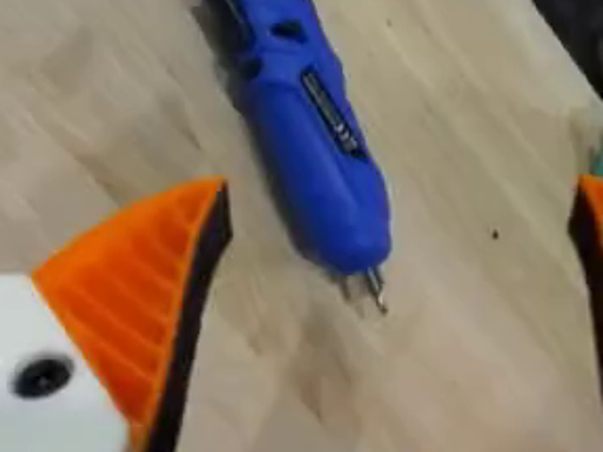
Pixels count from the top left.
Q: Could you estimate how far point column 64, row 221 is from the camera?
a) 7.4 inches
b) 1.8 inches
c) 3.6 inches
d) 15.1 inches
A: a) 7.4 inches
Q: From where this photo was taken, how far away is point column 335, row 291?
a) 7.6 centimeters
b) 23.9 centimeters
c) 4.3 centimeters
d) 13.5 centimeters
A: b) 23.9 centimeters
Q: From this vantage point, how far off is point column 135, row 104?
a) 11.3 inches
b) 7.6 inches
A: b) 7.6 inches
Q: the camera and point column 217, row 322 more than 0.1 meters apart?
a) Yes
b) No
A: a) Yes
